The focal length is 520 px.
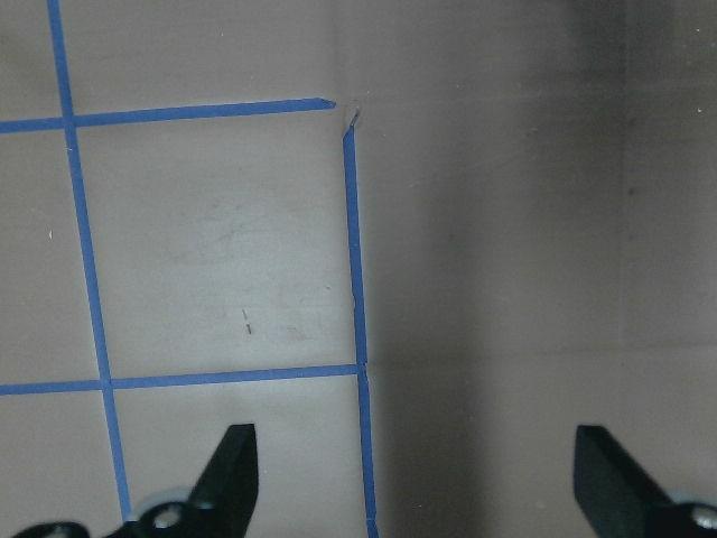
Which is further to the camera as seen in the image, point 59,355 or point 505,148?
point 59,355

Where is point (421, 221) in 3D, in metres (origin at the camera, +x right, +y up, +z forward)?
(0.053, 0.044, 0.461)

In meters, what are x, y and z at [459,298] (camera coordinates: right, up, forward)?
(0.089, -0.025, 0.472)

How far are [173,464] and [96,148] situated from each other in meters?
0.301

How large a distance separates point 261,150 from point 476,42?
0.670 ft

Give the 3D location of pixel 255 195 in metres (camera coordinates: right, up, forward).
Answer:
(-0.093, 0.066, 0.458)

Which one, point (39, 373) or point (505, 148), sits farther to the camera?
point (39, 373)

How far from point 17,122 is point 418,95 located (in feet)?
1.141

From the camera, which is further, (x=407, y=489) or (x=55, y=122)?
(x=407, y=489)

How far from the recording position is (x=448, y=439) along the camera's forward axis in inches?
19.44

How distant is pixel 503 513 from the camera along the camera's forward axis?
1.659ft

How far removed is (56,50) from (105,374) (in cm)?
28.8

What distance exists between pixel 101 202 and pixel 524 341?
40.1 centimetres

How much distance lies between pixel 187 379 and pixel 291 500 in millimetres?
155

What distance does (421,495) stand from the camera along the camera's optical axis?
50.3 centimetres

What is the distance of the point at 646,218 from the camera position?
0.460 m

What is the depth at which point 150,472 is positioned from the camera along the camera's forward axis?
1.643 ft

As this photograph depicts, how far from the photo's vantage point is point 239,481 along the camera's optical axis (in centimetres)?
12.9

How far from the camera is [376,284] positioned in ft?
1.544

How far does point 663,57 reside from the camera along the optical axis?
438 mm

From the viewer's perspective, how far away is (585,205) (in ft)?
1.503
